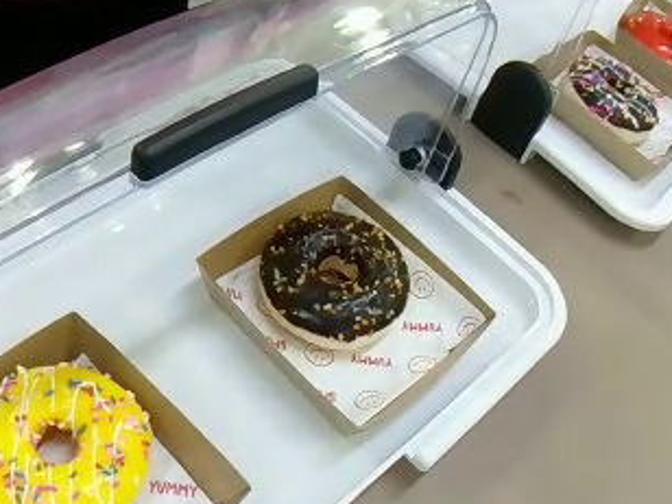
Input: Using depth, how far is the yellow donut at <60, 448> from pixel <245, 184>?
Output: About 23.5 centimeters.
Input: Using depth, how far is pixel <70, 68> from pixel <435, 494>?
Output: About 30.6 centimeters.
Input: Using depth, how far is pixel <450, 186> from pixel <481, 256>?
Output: About 5.3 centimeters.
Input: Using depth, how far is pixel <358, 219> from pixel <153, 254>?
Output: About 13.6 centimeters.
